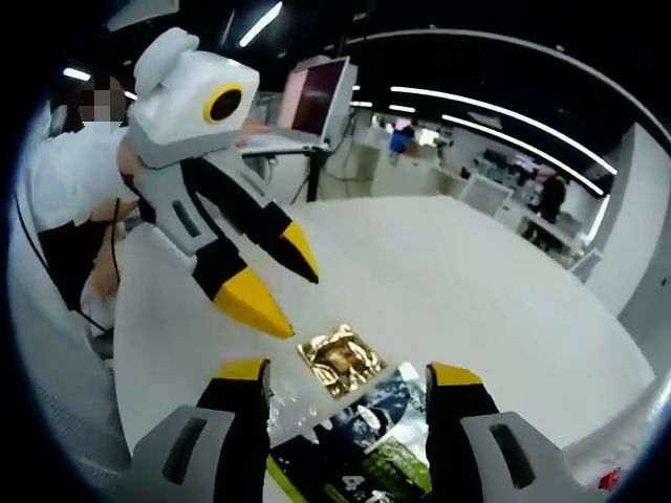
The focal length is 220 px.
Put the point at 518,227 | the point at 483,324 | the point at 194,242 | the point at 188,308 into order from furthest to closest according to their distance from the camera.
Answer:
the point at 518,227 > the point at 483,324 > the point at 188,308 > the point at 194,242

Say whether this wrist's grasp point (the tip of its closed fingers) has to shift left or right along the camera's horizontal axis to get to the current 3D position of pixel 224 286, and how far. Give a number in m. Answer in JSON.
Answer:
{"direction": "left", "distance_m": 0.072}

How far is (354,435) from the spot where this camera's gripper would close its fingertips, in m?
0.081

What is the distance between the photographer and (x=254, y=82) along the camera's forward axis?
0.289ft

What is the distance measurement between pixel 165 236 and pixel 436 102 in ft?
16.414

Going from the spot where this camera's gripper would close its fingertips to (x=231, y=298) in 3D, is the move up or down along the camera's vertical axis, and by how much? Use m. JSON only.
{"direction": "up", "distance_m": 0.037}

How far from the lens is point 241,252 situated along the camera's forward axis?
0.304m

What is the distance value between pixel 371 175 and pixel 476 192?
6.308ft

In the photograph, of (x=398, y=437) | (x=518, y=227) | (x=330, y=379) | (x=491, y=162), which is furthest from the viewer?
(x=491, y=162)

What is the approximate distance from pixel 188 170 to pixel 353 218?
39.2 cm

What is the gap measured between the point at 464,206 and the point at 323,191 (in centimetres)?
233.1

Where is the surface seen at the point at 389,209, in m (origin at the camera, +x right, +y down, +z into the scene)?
(0.108, -0.140, 0.577)

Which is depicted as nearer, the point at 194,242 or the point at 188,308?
the point at 194,242

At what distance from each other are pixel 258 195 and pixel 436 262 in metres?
0.336

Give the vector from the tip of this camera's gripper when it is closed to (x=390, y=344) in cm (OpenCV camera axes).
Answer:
(3.3, 3.4, 9.6)

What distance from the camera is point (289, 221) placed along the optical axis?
160 millimetres

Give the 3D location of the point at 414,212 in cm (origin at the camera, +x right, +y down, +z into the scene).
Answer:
(18.7, -14.1, 60.8)

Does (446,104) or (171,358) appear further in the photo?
(446,104)

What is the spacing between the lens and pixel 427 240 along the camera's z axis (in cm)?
46.1

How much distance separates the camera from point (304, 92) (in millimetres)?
497

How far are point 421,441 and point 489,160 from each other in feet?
15.025

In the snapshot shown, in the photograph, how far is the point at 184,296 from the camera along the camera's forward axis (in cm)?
21.0

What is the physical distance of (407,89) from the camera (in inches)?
136.65

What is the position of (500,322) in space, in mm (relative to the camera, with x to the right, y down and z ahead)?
(236, 96, 279)

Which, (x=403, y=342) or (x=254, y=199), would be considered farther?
(x=403, y=342)

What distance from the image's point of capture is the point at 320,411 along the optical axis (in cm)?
15.0

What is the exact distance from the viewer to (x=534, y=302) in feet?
1.130
